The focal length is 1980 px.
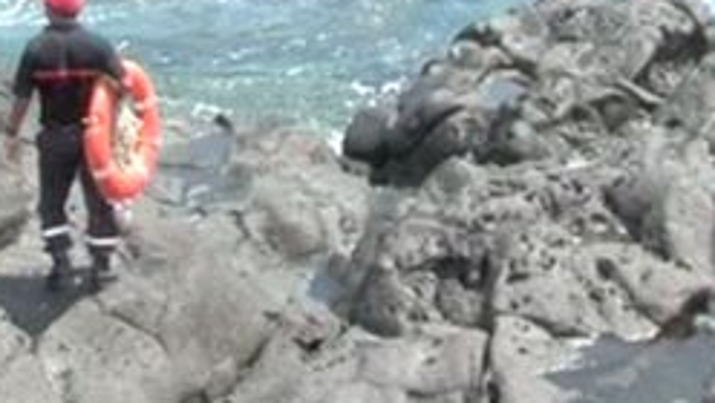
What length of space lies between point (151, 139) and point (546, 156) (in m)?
5.82

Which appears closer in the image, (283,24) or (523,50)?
(523,50)

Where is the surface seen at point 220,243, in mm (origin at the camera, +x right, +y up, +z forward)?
(-1017, -310, 14699)

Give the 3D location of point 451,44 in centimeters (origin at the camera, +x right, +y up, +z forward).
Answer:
(117, 196, 2461)

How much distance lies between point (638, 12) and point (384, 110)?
122 inches

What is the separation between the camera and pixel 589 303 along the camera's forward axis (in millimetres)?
14432

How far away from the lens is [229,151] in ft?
67.2

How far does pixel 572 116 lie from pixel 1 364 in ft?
27.6

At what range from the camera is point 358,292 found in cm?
1508

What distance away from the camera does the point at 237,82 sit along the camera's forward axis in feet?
81.9

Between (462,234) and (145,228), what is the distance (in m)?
2.46

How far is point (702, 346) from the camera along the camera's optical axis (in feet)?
45.0

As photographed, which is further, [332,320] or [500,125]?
[500,125]

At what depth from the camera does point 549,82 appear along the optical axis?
20.3 meters

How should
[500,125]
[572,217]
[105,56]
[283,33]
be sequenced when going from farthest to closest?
[283,33] → [500,125] → [572,217] → [105,56]

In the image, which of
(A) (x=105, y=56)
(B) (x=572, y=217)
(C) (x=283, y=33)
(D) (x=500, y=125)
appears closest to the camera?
(A) (x=105, y=56)

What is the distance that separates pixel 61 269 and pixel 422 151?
6.52m

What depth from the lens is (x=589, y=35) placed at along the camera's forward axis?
21827 mm

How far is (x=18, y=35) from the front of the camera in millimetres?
27460

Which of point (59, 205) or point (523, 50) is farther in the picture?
point (523, 50)

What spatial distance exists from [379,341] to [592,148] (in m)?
6.66

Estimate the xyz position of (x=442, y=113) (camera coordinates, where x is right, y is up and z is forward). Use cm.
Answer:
(85, 88, 1980)

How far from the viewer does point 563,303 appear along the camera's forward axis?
14.4 meters
